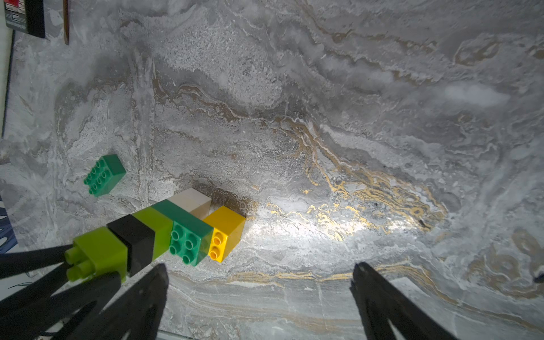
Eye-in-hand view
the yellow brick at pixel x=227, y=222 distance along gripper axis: 9 centimeters.
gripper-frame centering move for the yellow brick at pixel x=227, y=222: Left: 4 centimeters / down: 5 centimeters.
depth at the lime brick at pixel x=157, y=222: 17 centimeters.
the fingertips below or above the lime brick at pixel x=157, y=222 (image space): Below.
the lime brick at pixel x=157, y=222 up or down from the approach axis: Down.
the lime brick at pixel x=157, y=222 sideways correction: Left: 10 centimeters.
